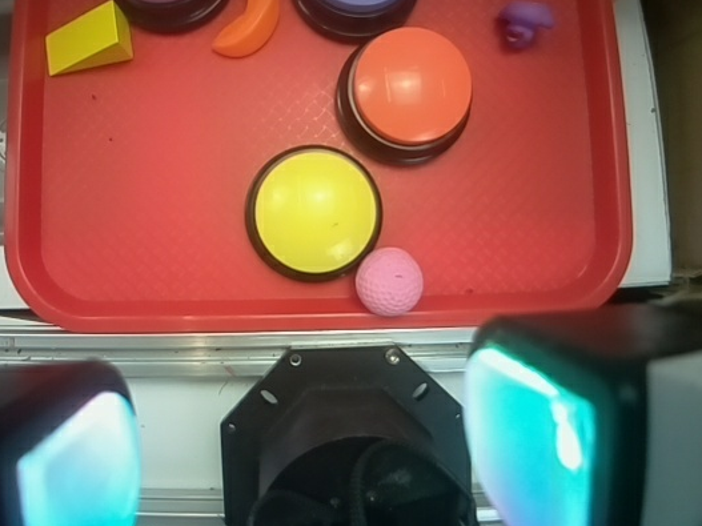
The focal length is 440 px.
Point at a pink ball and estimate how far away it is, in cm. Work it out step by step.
Location: (388, 280)
Edge pixels: (365, 258), (414, 306)
Apparent span = sqrt((414 - 365)^2 + (306 - 258)^2) = 69 px
Real span: about 4.2 cm
Depth = focal length * real span / apparent span = 440 * 4.2 / 69 = 26.8 cm
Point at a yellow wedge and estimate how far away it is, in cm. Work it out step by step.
Location: (87, 39)
Edge pixels: (81, 15), (93, 69)
Apparent span = sqrt((93 - 81)^2 + (69 - 15)^2) = 55 px
Real span: about 3.4 cm
Depth = focal length * real span / apparent span = 440 * 3.4 / 55 = 27.2 cm
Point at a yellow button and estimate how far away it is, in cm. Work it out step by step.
Location: (315, 212)
Edge pixels: (265, 261), (361, 165)
Apparent span = sqrt((361 - 265)^2 + (261 - 165)^2) = 136 px
Real span: about 8.3 cm
Depth = focal length * real span / apparent span = 440 * 8.3 / 136 = 26.9 cm
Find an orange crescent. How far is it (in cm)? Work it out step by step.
Location: (249, 19)
Edge pixels: (240, 13), (272, 32)
Apparent span = sqrt((272 - 240)^2 + (32 - 13)^2) = 37 px
Real span: about 2.3 cm
Depth = focal length * real span / apparent span = 440 * 2.3 / 37 = 27.4 cm
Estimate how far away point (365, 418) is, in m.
0.226
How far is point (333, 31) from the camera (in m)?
0.284
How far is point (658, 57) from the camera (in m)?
0.313
